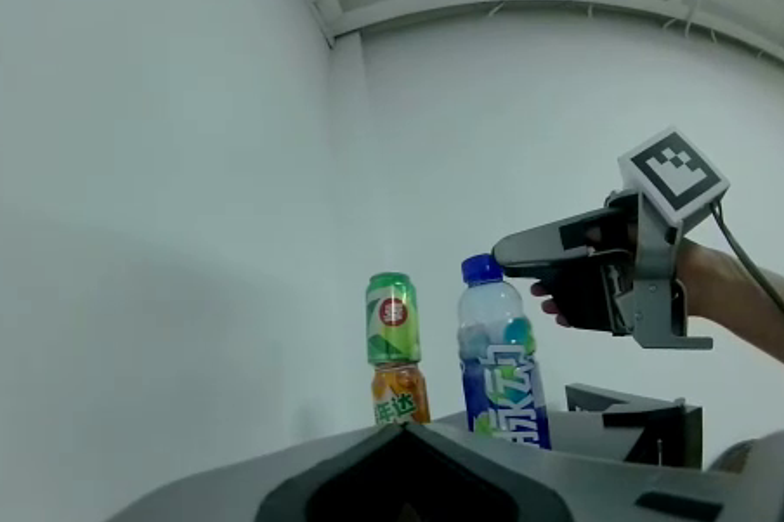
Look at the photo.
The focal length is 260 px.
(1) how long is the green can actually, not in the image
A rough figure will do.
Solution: 0.10m
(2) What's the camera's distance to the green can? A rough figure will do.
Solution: 0.30m
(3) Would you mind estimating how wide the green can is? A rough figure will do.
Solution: 0.06m
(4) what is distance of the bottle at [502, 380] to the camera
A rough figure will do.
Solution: 0.19m
